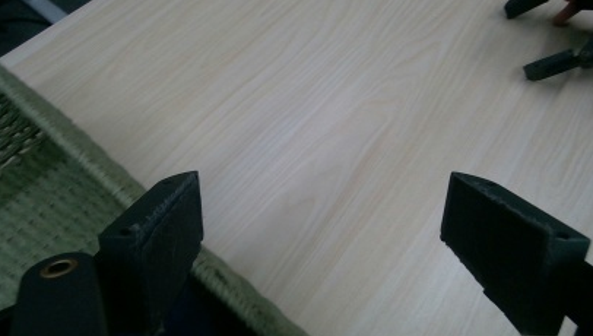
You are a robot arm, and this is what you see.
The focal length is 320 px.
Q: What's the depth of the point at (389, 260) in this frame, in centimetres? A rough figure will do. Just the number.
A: 26
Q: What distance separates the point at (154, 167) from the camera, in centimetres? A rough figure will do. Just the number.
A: 29
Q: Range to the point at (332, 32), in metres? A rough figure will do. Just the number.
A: 0.36
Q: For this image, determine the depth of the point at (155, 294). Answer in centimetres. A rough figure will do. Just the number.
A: 7
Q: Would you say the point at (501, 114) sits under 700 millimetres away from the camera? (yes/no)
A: yes
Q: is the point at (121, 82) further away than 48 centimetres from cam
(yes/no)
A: no
